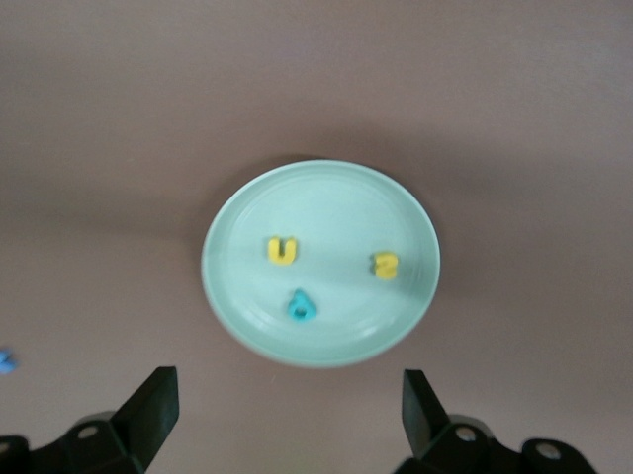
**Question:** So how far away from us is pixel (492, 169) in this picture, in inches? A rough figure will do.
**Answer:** Somewhere near 12 in.

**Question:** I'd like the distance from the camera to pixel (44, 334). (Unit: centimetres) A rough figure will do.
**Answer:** Its depth is about 38 cm.

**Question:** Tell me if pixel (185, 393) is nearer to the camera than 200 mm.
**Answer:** no

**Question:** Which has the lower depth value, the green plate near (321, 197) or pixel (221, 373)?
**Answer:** Looks like the green plate near (321, 197).

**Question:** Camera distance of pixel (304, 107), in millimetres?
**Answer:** Approximately 291 mm.

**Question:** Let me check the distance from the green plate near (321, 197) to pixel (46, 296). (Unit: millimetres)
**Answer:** It comes to 278 mm.

